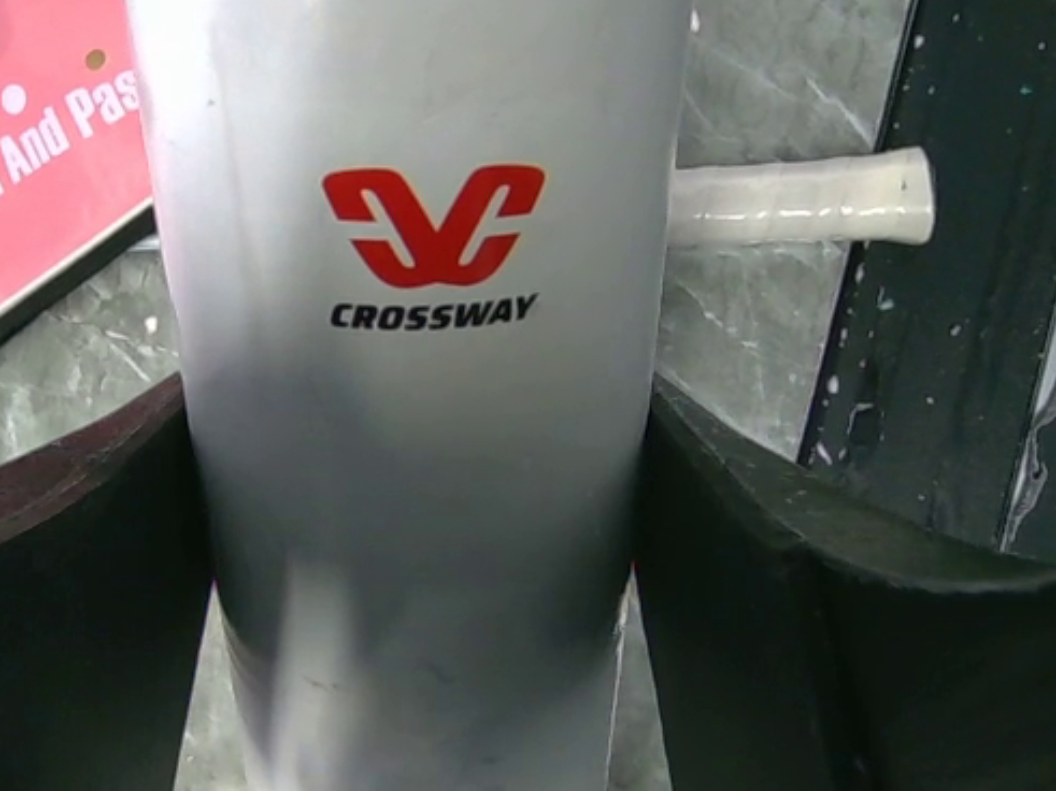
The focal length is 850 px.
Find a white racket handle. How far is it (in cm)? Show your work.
Location: (846, 198)
Edge pixels: (801, 161), (802, 239)
Span in pixels = √((802 - 801)² + (239 - 161)²) = 78 px
True span ≈ 2.5 cm
Distance = focal length · true span / span in pixels = 850 · 2.5 / 78 = 27.2 cm
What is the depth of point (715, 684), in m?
0.090
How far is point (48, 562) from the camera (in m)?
0.077
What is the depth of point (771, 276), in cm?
29.2
